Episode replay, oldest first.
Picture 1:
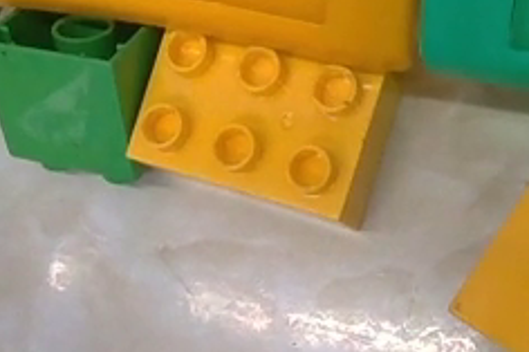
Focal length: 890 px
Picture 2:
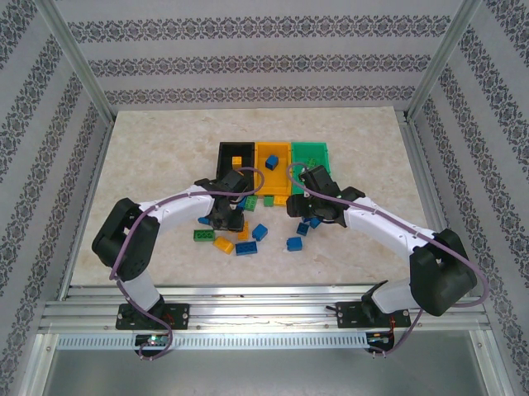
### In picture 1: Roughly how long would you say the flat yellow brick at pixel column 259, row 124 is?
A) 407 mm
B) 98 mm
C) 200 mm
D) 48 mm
D) 48 mm

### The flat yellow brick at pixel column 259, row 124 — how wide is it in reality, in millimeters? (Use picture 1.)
28 mm

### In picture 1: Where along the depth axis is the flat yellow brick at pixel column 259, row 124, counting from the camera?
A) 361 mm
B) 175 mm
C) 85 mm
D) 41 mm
B) 175 mm

